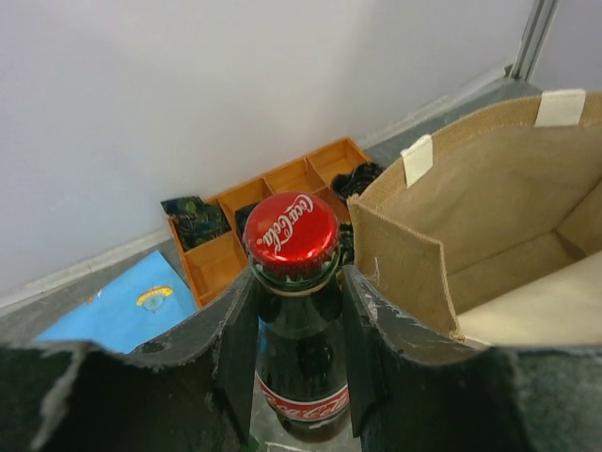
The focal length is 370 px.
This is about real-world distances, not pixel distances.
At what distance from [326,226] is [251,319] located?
3.7 cm

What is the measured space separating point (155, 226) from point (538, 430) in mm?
655

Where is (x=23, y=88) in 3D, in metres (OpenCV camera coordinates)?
(-0.318, -0.154, 0.408)

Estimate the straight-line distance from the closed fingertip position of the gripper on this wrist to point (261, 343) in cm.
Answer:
3.3

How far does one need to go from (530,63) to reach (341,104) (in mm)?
462

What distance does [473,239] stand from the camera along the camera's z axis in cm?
48.7

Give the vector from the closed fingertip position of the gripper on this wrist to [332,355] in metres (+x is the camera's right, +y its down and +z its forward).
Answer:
(0.013, 0.035, 0.003)

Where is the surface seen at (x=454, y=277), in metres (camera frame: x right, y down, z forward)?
(0.208, 0.073, 0.515)

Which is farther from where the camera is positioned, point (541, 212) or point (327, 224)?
point (541, 212)

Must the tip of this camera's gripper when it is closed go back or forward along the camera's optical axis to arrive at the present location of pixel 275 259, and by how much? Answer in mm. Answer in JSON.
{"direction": "back", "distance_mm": 43}

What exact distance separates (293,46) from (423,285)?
1.286 feet

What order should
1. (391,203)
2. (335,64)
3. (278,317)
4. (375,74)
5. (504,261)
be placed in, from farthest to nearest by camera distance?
(375,74) > (335,64) > (504,261) > (391,203) > (278,317)

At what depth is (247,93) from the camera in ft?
1.74

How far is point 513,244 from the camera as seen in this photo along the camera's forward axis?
0.53m

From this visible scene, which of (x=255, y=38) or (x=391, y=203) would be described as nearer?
(x=391, y=203)

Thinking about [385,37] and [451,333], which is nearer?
[451,333]

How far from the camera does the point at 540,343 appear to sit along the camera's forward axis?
28.9 centimetres

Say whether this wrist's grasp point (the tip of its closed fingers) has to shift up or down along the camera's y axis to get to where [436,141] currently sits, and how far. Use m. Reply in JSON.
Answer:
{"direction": "up", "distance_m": 0.097}

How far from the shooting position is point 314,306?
0.425 feet

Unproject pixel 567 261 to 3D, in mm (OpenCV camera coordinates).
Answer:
(361, 50, 503)

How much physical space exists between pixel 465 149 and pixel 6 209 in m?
0.59

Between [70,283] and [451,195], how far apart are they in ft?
1.99

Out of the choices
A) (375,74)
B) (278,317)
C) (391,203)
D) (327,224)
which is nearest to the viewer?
(327,224)

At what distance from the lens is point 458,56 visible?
2.252 ft

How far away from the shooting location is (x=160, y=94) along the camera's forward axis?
478 mm

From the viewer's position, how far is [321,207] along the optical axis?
0.377 feet

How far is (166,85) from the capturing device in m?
0.47
